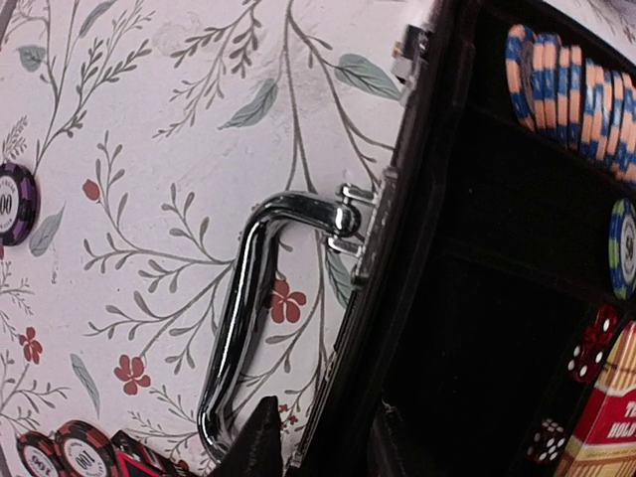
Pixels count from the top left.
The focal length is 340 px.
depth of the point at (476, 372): 103 mm
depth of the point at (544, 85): 82 mm
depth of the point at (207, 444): 116 mm
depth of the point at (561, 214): 96 mm
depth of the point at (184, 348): 118 mm
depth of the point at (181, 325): 118 mm
